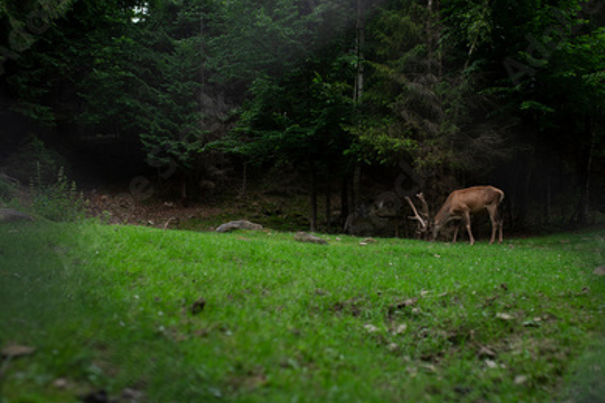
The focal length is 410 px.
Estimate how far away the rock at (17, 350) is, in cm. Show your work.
Edge pixels: (0, 353), (34, 347)
Real size ≈ 20.0 cm
Size in the image = √((34 - 0)² + (353 - 347)²) = 35 px
Depth = focal length × real size / size in the image = 410 × 20.0 / 35 = 234.3 cm
